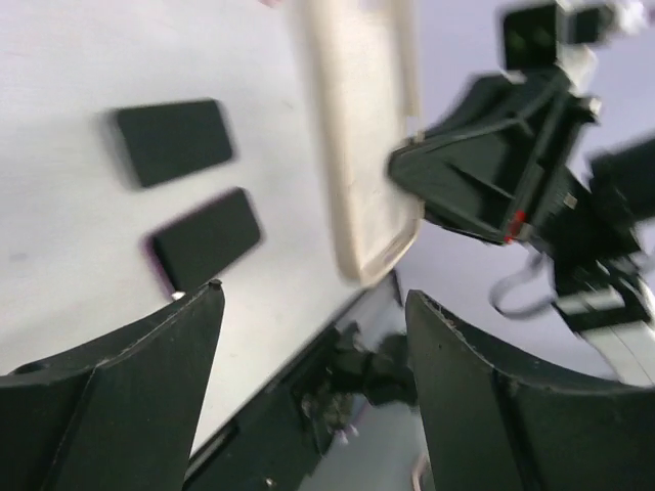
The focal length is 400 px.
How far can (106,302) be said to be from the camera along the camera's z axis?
319 millimetres

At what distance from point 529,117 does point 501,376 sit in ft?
0.633

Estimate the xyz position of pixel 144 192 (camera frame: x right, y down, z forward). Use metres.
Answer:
(-0.161, -0.051, 0.356)

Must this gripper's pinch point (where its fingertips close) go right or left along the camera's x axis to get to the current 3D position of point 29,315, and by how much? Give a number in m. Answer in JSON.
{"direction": "left", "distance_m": 0.198}

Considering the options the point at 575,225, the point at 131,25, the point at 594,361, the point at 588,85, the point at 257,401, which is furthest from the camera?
the point at 594,361

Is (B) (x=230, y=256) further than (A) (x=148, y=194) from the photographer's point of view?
Yes

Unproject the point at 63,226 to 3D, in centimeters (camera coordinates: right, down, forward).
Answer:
(-19.4, -1.7, 29.6)

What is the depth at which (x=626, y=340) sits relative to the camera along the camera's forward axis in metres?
0.316

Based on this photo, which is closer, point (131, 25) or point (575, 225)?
point (575, 225)

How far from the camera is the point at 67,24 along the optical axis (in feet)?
1.019

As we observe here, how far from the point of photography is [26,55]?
0.284 metres

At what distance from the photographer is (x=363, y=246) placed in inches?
7.16

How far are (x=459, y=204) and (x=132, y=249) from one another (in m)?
0.269

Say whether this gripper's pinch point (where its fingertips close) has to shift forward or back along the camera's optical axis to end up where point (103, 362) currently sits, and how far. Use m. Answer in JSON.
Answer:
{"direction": "back", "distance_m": 0.071}

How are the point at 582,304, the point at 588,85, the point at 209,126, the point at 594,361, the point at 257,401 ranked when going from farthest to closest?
the point at 594,361, the point at 588,85, the point at 257,401, the point at 209,126, the point at 582,304

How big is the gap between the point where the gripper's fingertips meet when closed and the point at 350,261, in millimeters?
36

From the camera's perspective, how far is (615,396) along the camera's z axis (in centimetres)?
4.2

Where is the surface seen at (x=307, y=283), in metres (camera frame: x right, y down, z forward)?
(-0.025, 0.047, 0.564)

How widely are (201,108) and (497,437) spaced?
1.374 ft

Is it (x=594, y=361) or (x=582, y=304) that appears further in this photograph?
(x=594, y=361)

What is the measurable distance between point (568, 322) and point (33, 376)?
35.1 centimetres

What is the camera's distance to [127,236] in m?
0.338

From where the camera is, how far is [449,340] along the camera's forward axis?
0.096 meters

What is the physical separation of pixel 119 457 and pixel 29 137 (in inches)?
11.41

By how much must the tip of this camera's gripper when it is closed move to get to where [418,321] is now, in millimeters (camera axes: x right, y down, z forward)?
(35, 6, -20)

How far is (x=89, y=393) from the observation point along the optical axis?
68 mm

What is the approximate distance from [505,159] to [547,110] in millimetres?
34
